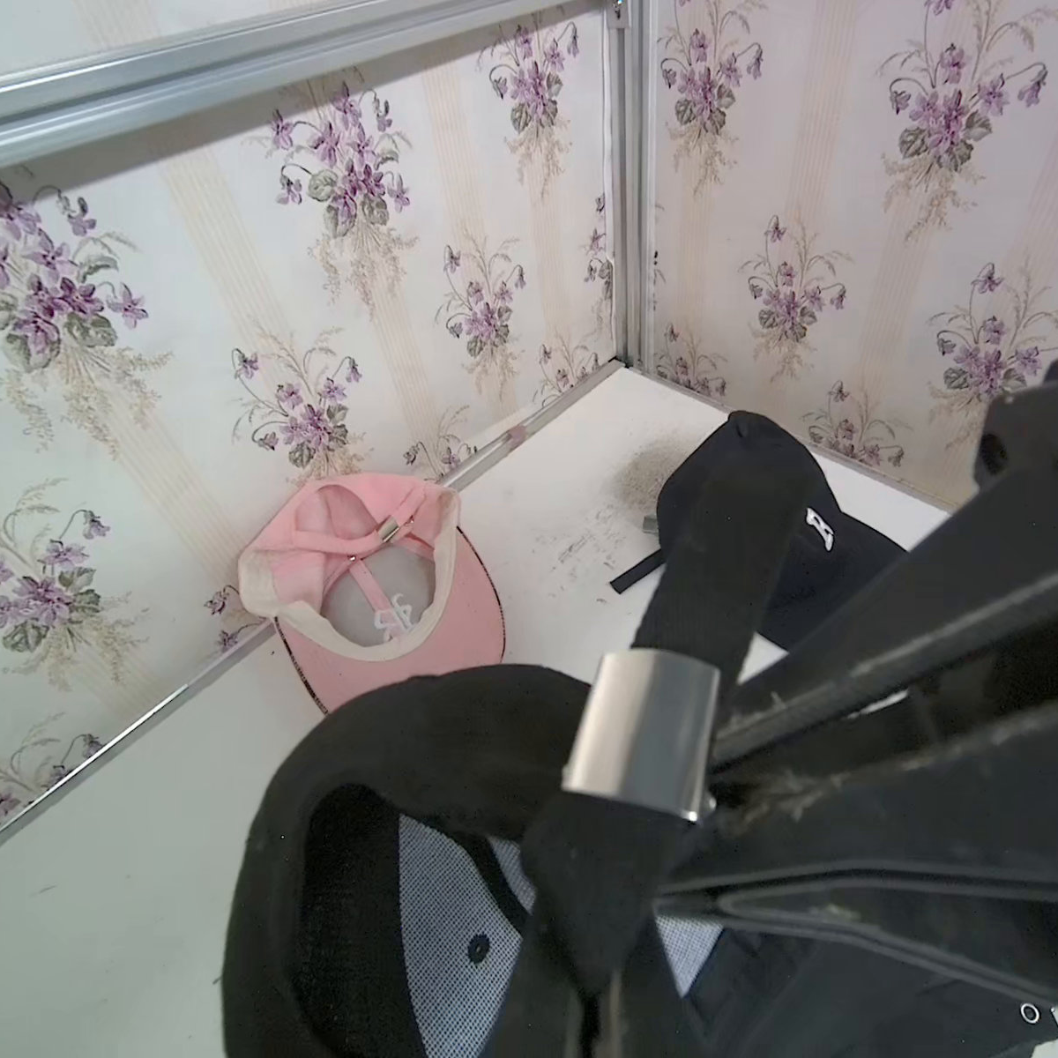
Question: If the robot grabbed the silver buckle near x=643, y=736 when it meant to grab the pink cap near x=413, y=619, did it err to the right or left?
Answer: right

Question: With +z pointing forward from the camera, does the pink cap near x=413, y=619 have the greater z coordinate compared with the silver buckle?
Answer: yes

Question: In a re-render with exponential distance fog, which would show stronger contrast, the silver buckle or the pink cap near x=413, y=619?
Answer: the silver buckle

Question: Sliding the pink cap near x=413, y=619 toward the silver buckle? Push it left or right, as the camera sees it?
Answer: right

